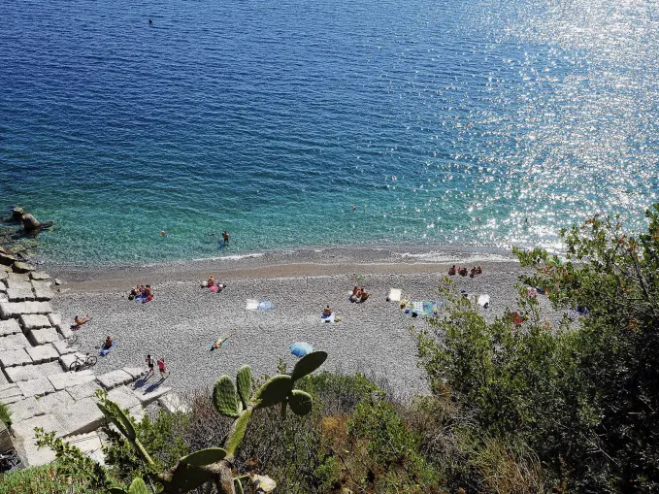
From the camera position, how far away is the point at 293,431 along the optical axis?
37.8ft

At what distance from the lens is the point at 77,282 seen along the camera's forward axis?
30184 millimetres

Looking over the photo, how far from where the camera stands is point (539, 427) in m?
10.2

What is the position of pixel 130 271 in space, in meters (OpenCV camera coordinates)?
(-11.22, 1.37, 31.64)

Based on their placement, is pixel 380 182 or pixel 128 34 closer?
pixel 380 182

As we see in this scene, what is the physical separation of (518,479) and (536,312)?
370 cm

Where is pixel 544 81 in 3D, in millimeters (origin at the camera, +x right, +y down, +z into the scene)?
(20714, -15955, 54053)

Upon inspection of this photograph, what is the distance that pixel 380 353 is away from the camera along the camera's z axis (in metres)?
24.5

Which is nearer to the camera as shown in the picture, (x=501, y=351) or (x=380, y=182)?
(x=501, y=351)

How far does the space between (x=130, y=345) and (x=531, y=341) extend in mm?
18504

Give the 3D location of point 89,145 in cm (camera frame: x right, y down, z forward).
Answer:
(-1826, -776, 4273)

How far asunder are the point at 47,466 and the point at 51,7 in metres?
77.2

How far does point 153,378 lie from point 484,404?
15.5m

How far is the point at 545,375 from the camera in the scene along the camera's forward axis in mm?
10729

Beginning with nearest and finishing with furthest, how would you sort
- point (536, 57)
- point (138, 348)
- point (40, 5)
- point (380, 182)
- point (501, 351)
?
1. point (501, 351)
2. point (138, 348)
3. point (380, 182)
4. point (536, 57)
5. point (40, 5)

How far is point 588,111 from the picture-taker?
4768cm

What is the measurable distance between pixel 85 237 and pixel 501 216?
2640cm

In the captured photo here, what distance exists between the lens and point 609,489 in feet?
27.8

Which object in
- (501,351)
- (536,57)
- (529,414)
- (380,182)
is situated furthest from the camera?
(536,57)

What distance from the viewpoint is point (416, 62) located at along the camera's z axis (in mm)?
59461

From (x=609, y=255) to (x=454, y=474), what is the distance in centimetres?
529

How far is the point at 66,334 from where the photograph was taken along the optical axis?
81.9 feet

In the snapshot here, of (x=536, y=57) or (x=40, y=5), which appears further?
(x=40, y=5)
